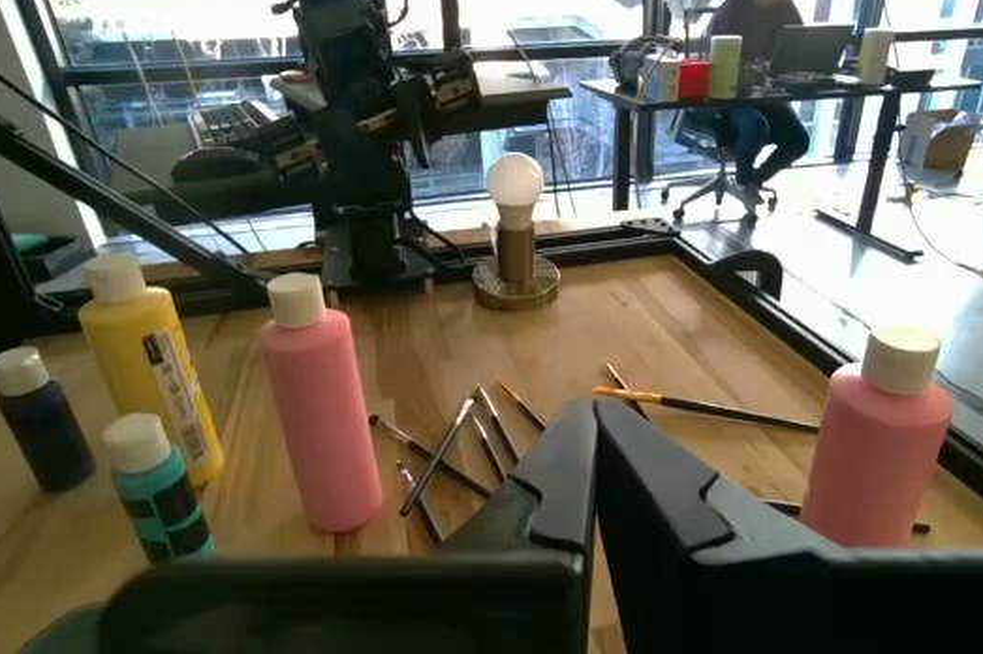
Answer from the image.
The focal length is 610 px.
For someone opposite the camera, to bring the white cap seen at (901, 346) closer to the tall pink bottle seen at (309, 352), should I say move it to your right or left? Right.
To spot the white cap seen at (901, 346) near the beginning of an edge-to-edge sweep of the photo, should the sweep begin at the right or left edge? Right.
